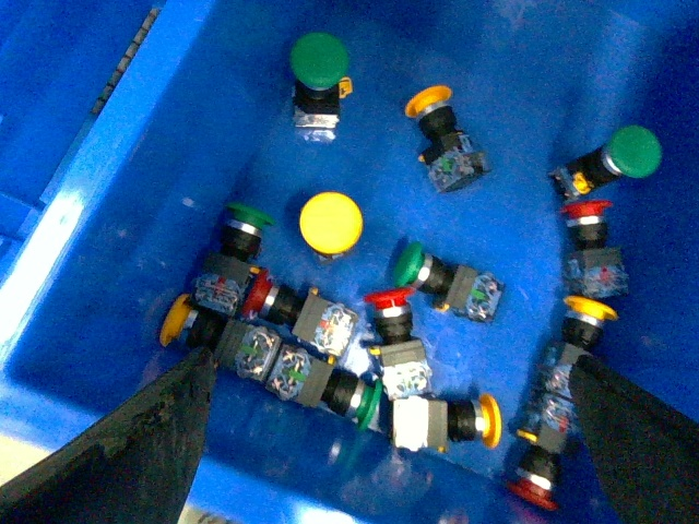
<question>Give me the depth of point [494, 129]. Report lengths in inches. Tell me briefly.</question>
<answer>The distance from the camera to point [494, 129] is 15.0 inches.</answer>
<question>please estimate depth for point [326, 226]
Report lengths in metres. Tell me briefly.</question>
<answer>Point [326, 226] lies at roughly 0.269 metres from the camera.</answer>
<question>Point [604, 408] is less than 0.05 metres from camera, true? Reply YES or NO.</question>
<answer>NO</answer>
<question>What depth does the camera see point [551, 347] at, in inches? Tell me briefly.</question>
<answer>Point [551, 347] sits 13.5 inches from the camera.</answer>
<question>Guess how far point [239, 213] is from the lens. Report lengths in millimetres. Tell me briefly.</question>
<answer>The z-distance from the camera to point [239, 213] is 307 millimetres.</answer>
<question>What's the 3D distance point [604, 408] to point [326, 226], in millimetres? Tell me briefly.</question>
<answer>A string stretched from point [604, 408] to point [326, 226] would measure 200 millimetres.</answer>
